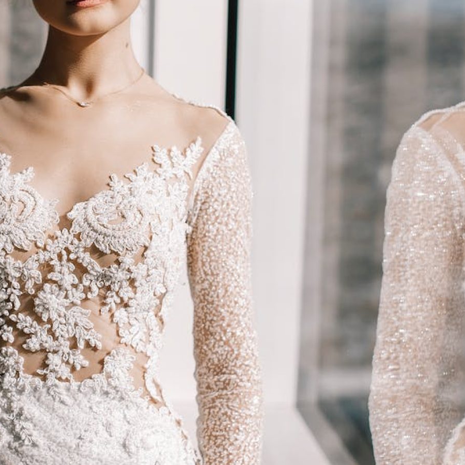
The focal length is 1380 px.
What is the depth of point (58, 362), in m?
1.54
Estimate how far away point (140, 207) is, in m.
1.49
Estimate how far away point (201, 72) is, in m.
2.34
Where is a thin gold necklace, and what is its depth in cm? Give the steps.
Position in the image: (93, 98)
Opposite edges: (41, 84), (146, 75)
Span in the image = √((146 − 41)² + (84 − 75)²) = 105 px
True span ≈ 11.7 cm
Depth = focal length × true span ÷ span in the image = 1380 × 11.7 ÷ 105 = 153.8 cm
